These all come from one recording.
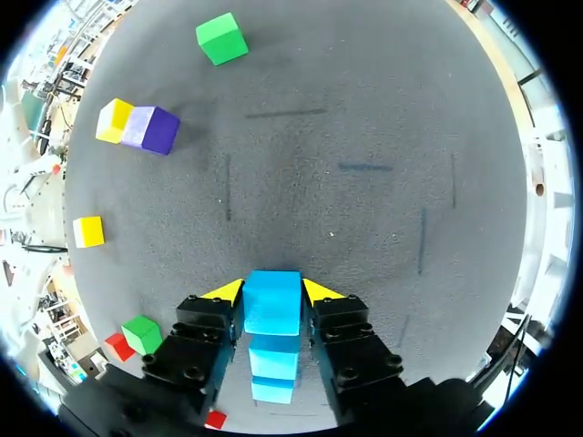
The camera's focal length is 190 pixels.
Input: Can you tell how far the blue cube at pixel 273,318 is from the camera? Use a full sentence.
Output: The estimated depth of the blue cube at pixel 273,318 from the camera is 3.4 inches.
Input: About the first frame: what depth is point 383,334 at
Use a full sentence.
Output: Point 383,334 appears at a camera distance of 4.3 inches.
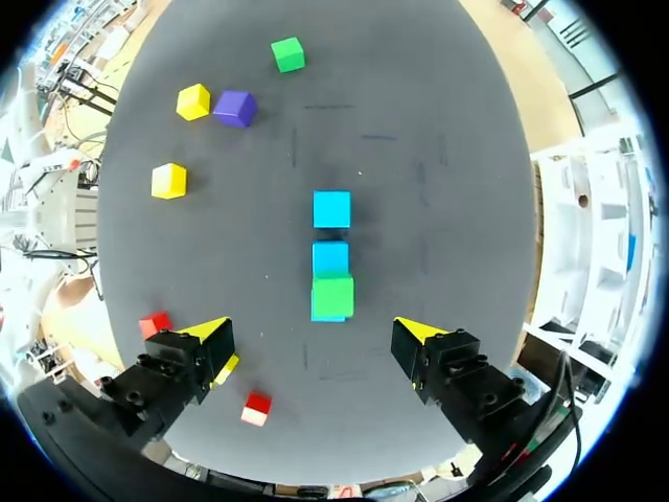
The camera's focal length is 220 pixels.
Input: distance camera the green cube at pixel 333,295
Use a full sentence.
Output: The estimated depth of the green cube at pixel 333,295 from the camera is 6.1 inches.
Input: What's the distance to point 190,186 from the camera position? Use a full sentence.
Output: The camera depth at point 190,186 is 8.2 inches.
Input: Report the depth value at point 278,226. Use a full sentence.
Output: The camera sees point 278,226 at a depth of 8.3 inches.
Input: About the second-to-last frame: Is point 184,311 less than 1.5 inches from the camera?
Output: no
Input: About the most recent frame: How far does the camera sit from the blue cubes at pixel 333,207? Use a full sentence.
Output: The depth of the blue cubes at pixel 333,207 is 7.1 inches.
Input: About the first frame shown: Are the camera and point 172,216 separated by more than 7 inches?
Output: no
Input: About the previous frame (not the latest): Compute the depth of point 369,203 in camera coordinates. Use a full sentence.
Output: The camera sees point 369,203 at a depth of 4.2 inches.
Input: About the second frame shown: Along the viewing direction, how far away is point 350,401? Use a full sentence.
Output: Point 350,401 lies at roughly 9.0 inches from the camera.
